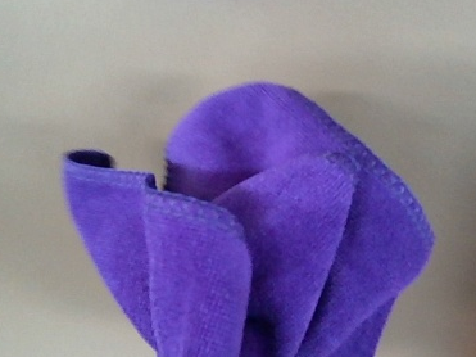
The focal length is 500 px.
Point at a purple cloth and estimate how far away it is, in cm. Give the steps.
Position in the image: (262, 271)
Opposite edges: (143, 336), (430, 232)
Apparent size = √((430 − 143)² + (336 − 232)²) = 305 px
True size ≈ 8.8 cm
Depth = focal length × true size / apparent size = 500 × 8.8 / 305 = 14.4 cm
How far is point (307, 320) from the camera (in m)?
0.14
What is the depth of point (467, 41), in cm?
24.7
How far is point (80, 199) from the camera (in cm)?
14.0
